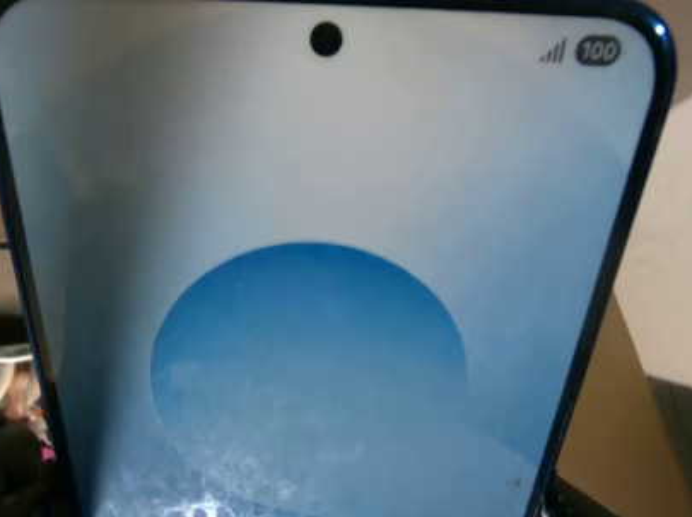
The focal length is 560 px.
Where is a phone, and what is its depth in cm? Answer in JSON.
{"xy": [322, 185], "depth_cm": 6.7}
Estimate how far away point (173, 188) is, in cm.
6.7
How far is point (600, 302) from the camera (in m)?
0.073
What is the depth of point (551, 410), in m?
0.079
